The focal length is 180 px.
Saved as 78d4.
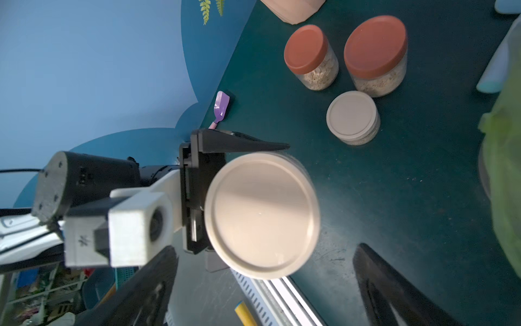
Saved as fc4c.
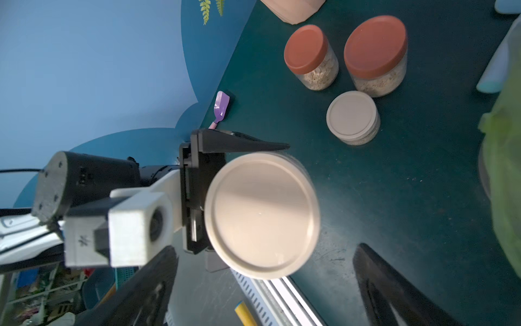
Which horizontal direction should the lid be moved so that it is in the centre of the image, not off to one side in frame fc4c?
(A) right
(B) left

B

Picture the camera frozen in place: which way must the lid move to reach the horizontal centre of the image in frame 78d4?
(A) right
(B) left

B

